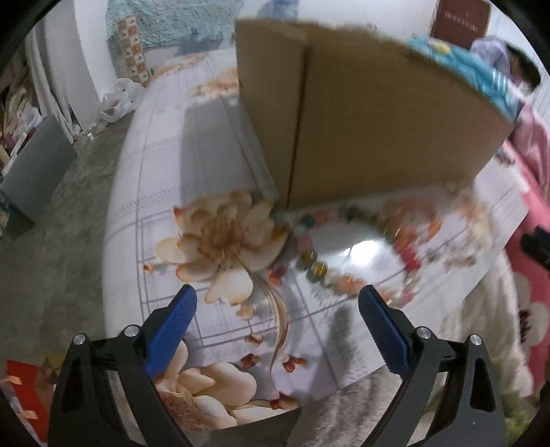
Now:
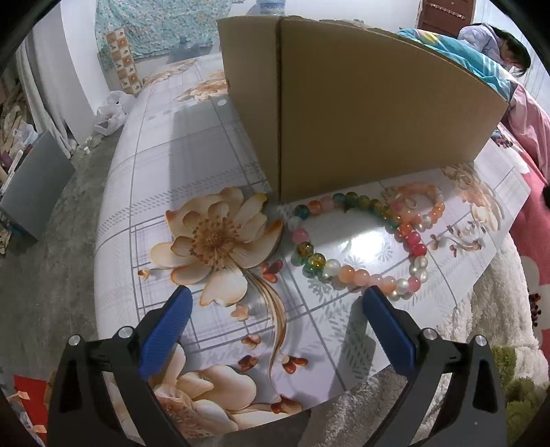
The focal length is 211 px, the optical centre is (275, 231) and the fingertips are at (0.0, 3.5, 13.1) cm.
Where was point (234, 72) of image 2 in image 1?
[250, 77]
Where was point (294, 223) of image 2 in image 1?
[300, 230]
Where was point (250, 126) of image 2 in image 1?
[260, 130]
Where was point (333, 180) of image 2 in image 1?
[338, 190]
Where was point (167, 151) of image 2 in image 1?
[176, 147]
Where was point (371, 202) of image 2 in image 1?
[373, 215]
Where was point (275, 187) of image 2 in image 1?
[284, 194]
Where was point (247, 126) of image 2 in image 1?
[257, 129]
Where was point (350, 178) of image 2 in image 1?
[354, 189]
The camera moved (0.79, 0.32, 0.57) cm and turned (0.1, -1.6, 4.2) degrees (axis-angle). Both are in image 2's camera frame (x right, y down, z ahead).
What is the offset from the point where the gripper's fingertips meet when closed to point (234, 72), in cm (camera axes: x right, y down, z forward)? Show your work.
Match in image 1: (250, 77)
Lens distortion: too large to triangulate
Estimated depth ≈ 14.8 cm
Right of the camera ≈ -3.6 cm
Down from the camera ≈ -14.4 cm
Offset = (right, down, depth) - fingertips = (-3.6, -14.4, 14.8) - (0.0, 3.5, 13.1) = (-3.6, -17.9, 1.7) cm
Between the fingers? no
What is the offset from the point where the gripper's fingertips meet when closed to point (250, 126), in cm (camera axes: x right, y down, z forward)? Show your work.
Match in image 1: (260, 130)
Lens distortion: too large to triangulate
Estimated depth ≈ 16.0 cm
Right of the camera ≈ -2.1 cm
Down from the camera ≈ -8.8 cm
Offset = (right, down, depth) - fingertips = (-2.1, -8.8, 16.0) - (0.0, 3.5, 13.1) = (-2.1, -12.3, 2.9) cm
Between the fingers? no
